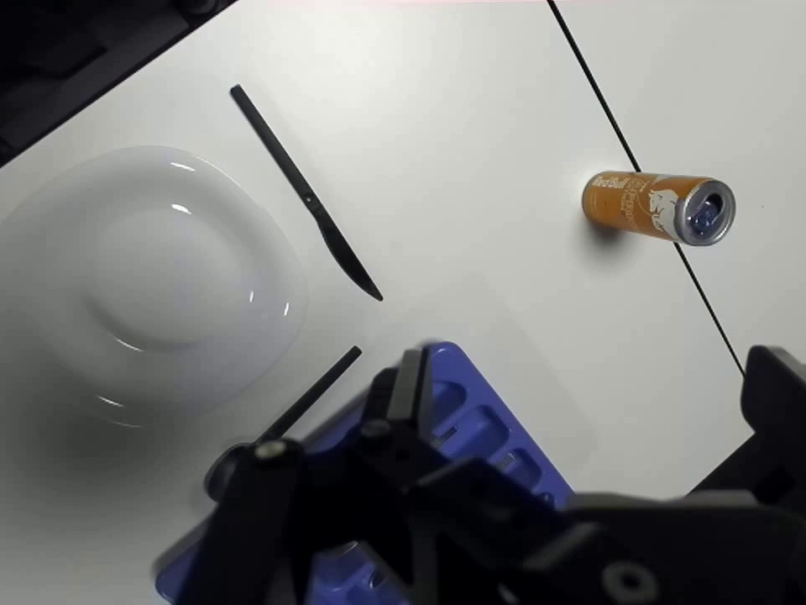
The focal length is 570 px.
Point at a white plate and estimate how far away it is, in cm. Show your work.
Pixel: (144, 291)
Opposite edges: (48, 382), (241, 189)
Size in the image = √((241 - 48)² + (382 - 189)²) = 273 px
Actual size ≈ 22.8 cm
Depth = focal length × actual size / size in the image = 570 × 22.8 / 273 = 47.6 cm
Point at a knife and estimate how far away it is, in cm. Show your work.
Pixel: (338, 246)
Opposite edges: (233, 87), (370, 295)
Size in the image = √((370 - 233)² + (295 - 87)²) = 249 px
Actual size ≈ 21.0 cm
Depth = focal length × actual size / size in the image = 570 × 21.0 / 249 = 48.1 cm
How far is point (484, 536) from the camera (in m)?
0.08
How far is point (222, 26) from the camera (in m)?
0.46
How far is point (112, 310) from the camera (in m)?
0.48
